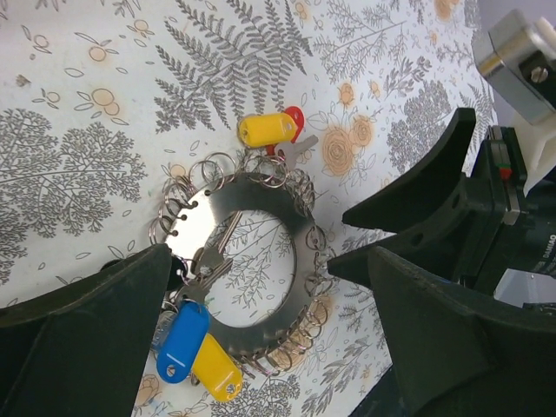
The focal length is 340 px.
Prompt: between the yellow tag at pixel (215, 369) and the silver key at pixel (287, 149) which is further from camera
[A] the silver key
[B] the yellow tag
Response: A

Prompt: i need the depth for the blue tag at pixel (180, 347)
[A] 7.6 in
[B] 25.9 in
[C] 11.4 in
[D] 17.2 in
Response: A

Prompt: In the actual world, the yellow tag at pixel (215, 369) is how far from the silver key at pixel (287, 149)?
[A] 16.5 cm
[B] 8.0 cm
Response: A

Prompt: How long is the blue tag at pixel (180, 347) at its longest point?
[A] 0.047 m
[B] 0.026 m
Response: A

